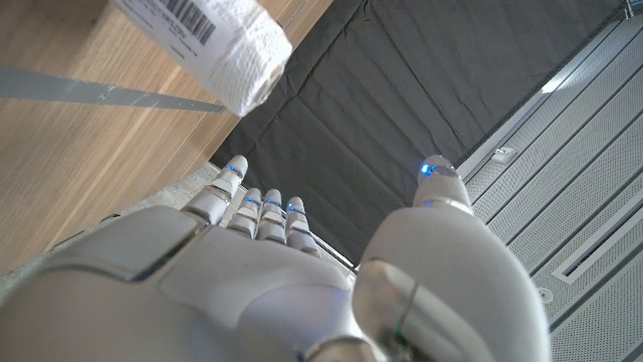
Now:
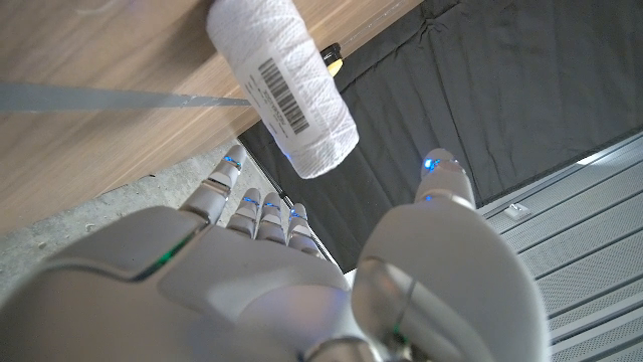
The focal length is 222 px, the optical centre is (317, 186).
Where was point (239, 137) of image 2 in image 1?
[211, 159]
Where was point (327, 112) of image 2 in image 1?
[236, 8]
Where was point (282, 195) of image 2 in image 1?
hidden
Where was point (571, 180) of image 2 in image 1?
[543, 109]
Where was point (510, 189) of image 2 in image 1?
[491, 131]
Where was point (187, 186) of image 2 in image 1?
hidden
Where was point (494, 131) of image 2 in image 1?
[459, 79]
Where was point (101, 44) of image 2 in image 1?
out of view
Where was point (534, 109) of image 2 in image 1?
[490, 46]
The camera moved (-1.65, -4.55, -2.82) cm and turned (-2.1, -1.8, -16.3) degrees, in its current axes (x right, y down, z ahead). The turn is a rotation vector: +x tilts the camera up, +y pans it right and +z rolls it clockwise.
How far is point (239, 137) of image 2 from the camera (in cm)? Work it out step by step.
In image 1: (211, 159)
Lens distortion: small
With the camera's turn undone = (211, 159) rotated by (2.1, 1.8, 16.3) degrees = (231, 124)
Disparity in y = 124 - 137 = -13 px
Pixels from centre = 124 - 186 = -62 px
Depth = (focal length * move down - pixels from centre * move ahead) / disparity = (222 * (-4.55) - (-62) * (-2.82)) / (-13) = (-1010.1 - 174.84) / (-13) = -1184.94 / (-13) = 91.1 cm
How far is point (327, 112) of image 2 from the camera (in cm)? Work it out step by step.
In image 1: (236, 8)
Lens distortion: small, but non-square pixels can throw off triangulation
Estimated depth ~ 12.5 cm
